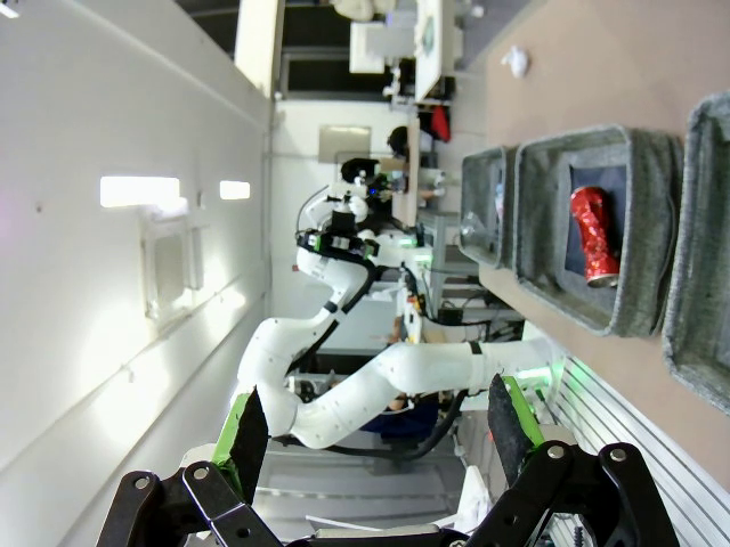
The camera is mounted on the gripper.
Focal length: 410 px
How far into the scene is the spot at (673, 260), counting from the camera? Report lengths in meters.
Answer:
About 0.339 metres.
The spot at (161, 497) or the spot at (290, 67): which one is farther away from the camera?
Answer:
The spot at (290, 67).
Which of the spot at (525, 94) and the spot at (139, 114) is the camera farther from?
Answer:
The spot at (139, 114).
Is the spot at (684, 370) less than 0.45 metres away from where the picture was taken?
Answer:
Yes.
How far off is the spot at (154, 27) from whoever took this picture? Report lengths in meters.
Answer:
About 2.183 metres.
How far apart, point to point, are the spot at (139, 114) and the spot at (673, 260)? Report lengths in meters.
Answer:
About 2.784 metres.
